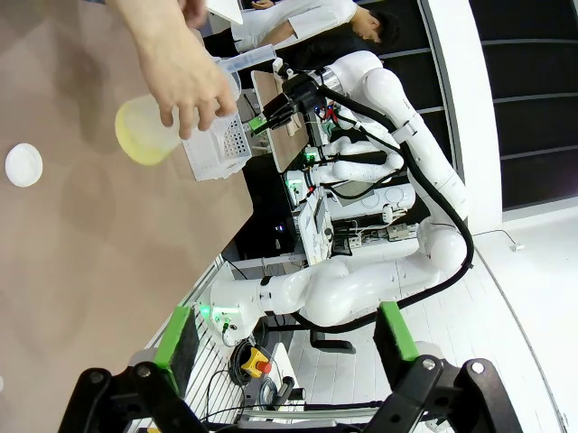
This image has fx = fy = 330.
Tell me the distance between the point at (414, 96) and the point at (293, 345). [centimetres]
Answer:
roughly 388.3 cm
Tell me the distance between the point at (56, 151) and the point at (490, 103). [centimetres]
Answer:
roughly 508.5 cm
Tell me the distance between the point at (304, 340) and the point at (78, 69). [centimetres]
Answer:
roughly 351.1 cm
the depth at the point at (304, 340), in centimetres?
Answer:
About 349.6 cm from the camera.
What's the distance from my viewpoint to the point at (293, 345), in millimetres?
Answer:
About 3458 mm.
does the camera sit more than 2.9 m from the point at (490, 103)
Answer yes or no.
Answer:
Yes
